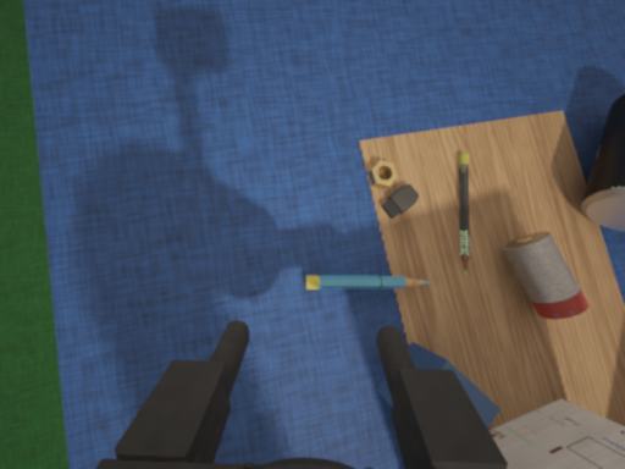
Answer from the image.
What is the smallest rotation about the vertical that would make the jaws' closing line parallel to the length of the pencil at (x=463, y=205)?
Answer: 88 degrees
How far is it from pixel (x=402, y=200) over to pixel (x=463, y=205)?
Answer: 6 centimeters
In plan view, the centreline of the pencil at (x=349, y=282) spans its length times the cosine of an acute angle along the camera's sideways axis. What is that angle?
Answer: 0 degrees
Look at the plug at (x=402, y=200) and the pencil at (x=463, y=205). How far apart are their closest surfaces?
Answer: 4 centimeters
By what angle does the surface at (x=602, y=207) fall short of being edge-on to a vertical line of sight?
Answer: 1 degree
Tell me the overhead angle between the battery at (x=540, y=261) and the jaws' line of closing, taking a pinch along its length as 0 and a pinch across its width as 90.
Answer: 61 degrees
